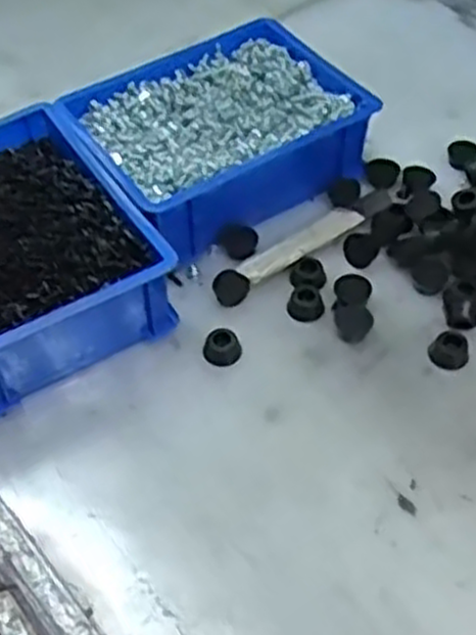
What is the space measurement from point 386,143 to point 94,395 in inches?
12.53

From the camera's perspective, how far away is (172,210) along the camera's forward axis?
1.759 feet

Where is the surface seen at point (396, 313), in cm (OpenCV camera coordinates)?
(10.6, -0.3, 54.7)

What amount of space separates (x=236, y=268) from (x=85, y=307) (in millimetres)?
123

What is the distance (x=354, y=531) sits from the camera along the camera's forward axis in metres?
0.447

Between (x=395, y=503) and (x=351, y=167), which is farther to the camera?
(x=351, y=167)

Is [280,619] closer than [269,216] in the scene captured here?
Yes

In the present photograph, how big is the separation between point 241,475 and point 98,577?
0.323 feet

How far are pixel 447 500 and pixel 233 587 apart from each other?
0.429 feet

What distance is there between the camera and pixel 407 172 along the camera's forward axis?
2.053ft

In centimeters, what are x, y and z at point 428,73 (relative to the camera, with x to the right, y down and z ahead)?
(16.8, -21.5, 73.3)

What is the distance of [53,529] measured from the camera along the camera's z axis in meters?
0.454

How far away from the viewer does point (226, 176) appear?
1.780 feet

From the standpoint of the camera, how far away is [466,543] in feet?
1.456

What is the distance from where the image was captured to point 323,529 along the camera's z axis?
44.8 cm

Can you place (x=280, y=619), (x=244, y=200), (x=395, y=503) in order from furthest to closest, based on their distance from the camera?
(x=244, y=200)
(x=395, y=503)
(x=280, y=619)

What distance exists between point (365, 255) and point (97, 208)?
18.6 centimetres

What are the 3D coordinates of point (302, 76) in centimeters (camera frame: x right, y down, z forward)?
(5.0, -18.5, 63.6)

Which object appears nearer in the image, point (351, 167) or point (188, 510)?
point (188, 510)

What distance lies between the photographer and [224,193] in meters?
0.552

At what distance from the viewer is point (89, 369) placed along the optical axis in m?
0.528

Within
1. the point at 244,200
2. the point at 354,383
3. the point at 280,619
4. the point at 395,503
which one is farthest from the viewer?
the point at 244,200

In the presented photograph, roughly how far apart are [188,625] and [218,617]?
0.016 m
